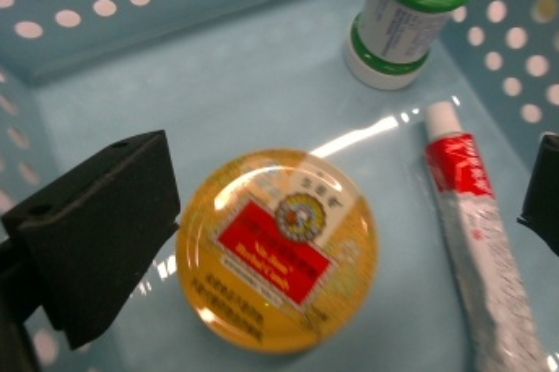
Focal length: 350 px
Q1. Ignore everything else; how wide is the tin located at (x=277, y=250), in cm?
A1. roughly 6.9 centimetres

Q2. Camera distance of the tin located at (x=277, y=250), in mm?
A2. roughly 122 millimetres

